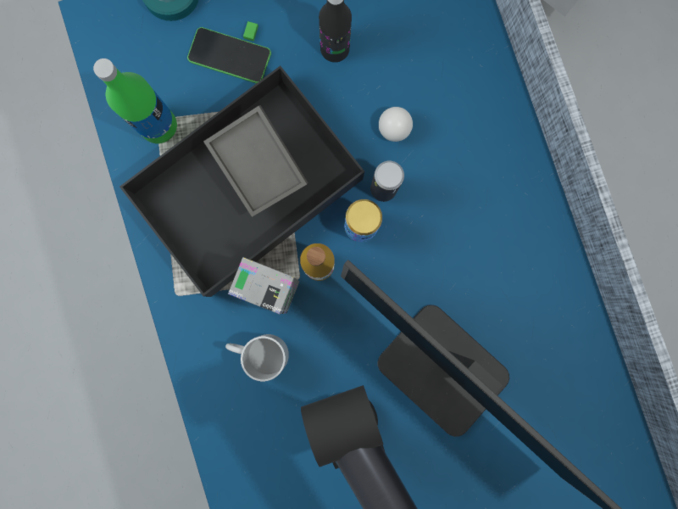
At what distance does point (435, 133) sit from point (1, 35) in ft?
5.859

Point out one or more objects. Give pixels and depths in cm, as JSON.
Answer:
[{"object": "bottle", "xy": [317, 261], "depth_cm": 100.8}, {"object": "mug", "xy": [262, 356], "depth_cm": 121.9}, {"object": "ball", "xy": [395, 124], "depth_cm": 119.8}]

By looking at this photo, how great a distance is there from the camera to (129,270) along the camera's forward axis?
7.120 ft

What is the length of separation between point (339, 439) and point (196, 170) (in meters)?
0.683

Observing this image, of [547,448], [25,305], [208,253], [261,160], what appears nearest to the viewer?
[547,448]

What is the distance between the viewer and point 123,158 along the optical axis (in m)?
1.253

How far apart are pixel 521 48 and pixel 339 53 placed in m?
0.361

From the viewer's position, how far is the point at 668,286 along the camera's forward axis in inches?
86.03

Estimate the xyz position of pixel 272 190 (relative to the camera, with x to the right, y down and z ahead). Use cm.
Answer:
(-12.4, -11.9, 117.1)

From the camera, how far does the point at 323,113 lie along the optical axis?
1265mm

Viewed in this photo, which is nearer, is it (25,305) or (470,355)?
(470,355)

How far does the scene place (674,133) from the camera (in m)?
2.231

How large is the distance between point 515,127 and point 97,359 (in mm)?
1596

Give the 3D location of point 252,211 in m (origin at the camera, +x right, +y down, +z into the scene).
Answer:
(-0.163, -0.080, 1.178)

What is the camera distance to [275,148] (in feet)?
3.762

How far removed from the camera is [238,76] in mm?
1262

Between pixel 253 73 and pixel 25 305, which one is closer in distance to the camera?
pixel 253 73

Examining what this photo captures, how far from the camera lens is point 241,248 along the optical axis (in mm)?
1237
